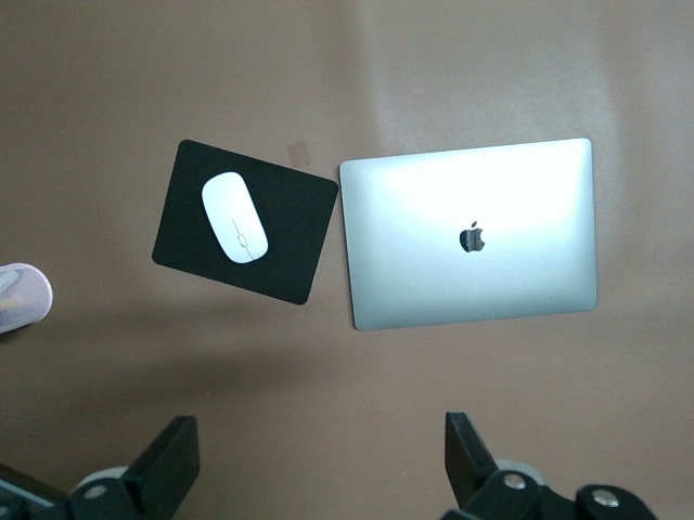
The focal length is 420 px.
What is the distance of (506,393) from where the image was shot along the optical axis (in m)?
0.541

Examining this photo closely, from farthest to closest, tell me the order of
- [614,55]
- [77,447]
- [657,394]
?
[77,447]
[657,394]
[614,55]

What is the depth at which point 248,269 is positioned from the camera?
534 millimetres

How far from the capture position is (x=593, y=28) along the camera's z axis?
49.0cm

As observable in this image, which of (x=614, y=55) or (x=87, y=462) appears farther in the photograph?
(x=87, y=462)

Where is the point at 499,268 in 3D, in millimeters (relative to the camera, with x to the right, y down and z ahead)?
(184, 4, 518)

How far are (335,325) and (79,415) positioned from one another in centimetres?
37.1

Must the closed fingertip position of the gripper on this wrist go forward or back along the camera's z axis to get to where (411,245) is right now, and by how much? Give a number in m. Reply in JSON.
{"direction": "forward", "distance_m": 0.354}

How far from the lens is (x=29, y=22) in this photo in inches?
20.16

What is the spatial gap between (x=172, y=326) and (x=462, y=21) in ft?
1.713

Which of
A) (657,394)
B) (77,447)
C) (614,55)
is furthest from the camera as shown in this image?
(77,447)

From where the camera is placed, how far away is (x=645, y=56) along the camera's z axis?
49.1cm

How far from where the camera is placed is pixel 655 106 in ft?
1.630

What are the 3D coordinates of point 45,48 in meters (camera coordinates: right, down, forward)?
(-0.377, -0.267, 0.514)

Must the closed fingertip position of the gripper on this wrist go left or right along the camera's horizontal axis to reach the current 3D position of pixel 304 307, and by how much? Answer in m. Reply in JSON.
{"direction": "left", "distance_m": 0.049}

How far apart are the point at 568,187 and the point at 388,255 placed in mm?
232

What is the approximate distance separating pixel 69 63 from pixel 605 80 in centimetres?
65.2

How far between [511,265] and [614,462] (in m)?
0.299

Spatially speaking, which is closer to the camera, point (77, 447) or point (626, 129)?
point (626, 129)

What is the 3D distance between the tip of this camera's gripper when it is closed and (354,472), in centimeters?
45.2

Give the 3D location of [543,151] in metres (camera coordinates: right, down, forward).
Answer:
(0.232, -0.137, 0.502)

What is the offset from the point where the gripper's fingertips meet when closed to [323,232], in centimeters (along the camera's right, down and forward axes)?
(-2.3, -10.3, 36.2)

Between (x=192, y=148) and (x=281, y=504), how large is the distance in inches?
19.07

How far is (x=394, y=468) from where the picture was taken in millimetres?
558

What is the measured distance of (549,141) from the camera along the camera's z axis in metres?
0.504

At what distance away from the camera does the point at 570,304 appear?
1.708ft

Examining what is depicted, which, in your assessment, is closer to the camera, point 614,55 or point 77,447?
point 614,55
